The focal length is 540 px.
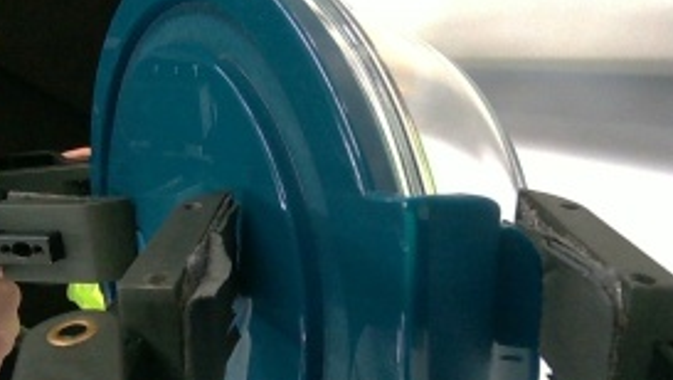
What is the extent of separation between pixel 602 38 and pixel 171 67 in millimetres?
209

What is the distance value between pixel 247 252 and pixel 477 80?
253mm

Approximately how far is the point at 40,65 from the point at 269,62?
1201mm

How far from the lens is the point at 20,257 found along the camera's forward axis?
0.477ft

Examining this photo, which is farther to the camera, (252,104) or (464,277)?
(252,104)

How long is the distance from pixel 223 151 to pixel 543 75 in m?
0.230

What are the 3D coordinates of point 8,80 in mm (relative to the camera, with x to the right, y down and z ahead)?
(-664, -222, 1074)

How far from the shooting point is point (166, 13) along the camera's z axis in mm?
148

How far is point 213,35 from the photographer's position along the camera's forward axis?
0.114 metres

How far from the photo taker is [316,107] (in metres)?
0.081

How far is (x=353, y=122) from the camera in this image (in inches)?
3.04

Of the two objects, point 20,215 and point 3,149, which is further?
point 3,149

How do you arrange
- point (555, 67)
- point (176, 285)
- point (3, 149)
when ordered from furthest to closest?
point (3, 149)
point (555, 67)
point (176, 285)

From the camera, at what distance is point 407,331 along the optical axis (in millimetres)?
70

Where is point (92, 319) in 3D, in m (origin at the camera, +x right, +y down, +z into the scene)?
(-0.032, 0.017, 0.068)

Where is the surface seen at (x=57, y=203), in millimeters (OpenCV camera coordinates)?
(-74, 4, 140)

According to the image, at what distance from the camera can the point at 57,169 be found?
21.1 centimetres

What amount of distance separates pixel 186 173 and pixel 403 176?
78mm

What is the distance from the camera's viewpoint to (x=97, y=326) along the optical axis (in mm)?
67

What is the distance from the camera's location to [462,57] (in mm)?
314

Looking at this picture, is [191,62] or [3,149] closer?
[191,62]

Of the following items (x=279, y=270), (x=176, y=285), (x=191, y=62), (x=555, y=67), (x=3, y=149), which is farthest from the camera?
(x=3, y=149)
